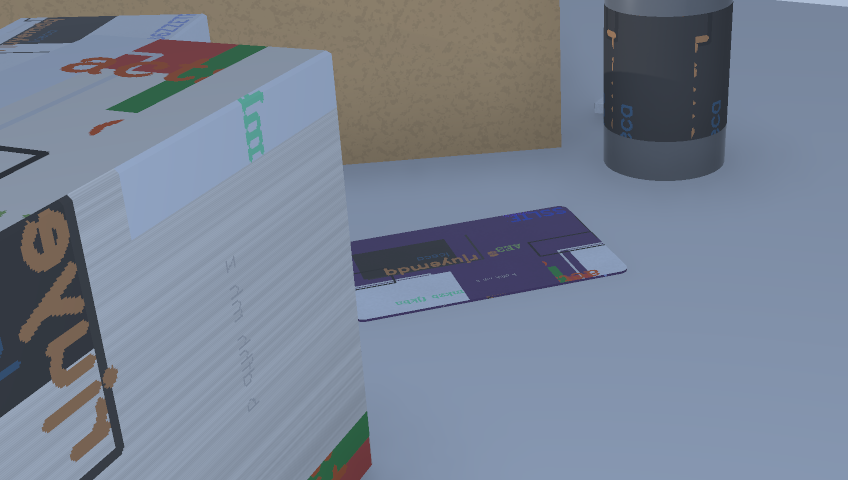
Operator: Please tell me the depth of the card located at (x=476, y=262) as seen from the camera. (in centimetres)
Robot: 35.6 cm
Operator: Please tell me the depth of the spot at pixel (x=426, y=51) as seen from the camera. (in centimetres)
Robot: 42.6 cm
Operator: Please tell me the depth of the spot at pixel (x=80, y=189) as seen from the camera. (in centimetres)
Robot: 16.3 cm
